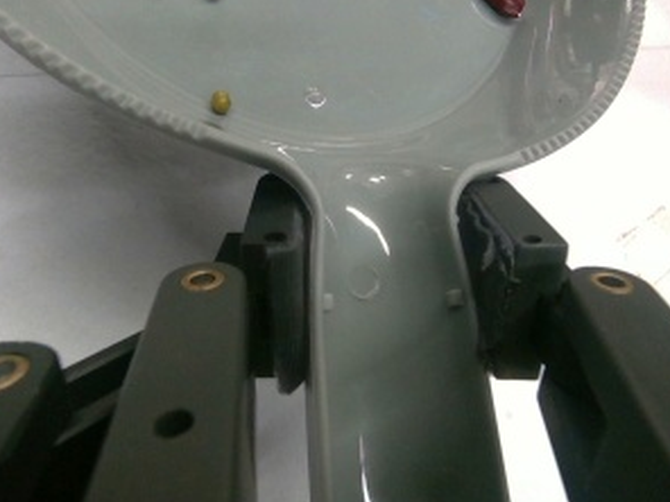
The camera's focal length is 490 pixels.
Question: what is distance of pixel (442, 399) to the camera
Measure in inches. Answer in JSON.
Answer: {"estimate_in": 3}

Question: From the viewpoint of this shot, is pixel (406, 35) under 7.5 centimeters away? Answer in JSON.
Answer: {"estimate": false}

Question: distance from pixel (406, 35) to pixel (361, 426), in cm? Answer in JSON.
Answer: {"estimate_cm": 9}

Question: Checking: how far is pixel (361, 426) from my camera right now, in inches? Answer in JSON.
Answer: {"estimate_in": 3}

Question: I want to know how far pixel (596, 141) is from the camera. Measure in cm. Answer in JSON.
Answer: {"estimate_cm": 21}

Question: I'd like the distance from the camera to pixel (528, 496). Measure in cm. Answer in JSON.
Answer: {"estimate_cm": 14}

